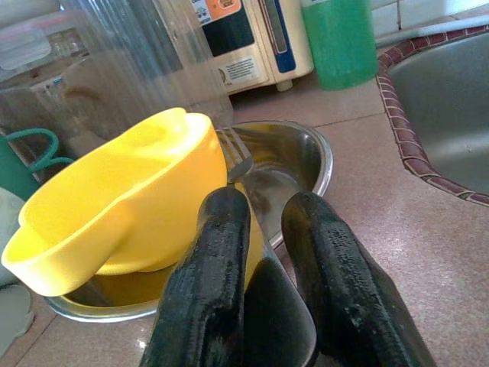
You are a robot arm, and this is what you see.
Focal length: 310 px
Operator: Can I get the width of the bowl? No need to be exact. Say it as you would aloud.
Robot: Four inches
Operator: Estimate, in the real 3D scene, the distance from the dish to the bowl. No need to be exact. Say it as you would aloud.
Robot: Four inches
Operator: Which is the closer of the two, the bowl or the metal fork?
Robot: The bowl
